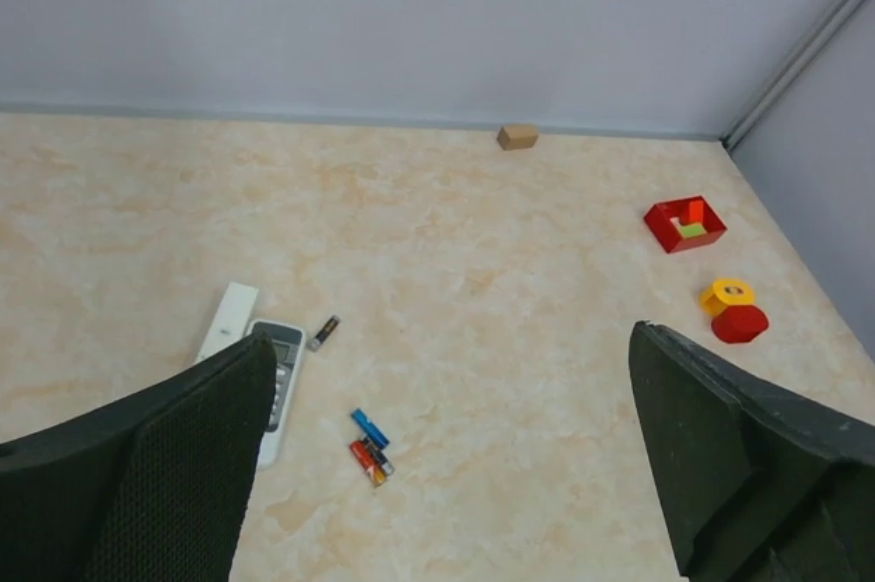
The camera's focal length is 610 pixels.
In a coordinate system for this image where y increases upward, would the blue battery at <374, 433> get a lower y value than the white remote control at <287, 337>?
[A] yes
[B] no
=> [A] yes
From the camera's perspective, if the gripper moves sideways to knock the white remote control at <287, 337> aside, is the gripper side closest to the white remote control at <287, 337> its left or right?
[A] left
[B] right
=> [A] left
